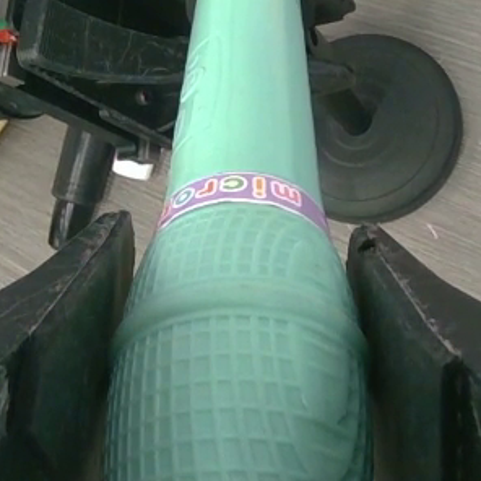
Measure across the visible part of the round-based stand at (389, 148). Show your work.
Actual size ≈ 10.6 cm
Edge pixels: (383, 36), (394, 218)
Size in pixels = √((394 − 383)² + (218 − 36)²) = 182 px
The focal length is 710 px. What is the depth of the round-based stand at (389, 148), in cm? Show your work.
Depth = focal length × actual size ÷ size in pixels = 710 × 10.6 ÷ 182 = 41.4 cm
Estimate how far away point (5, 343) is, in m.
0.079
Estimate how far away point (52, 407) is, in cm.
8.3
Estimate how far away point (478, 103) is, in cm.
40.0
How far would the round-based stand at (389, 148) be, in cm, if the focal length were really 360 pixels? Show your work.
Depth = focal length × actual size ÷ size in pixels = 360 × 10.6 ÷ 182 = 21.0 cm
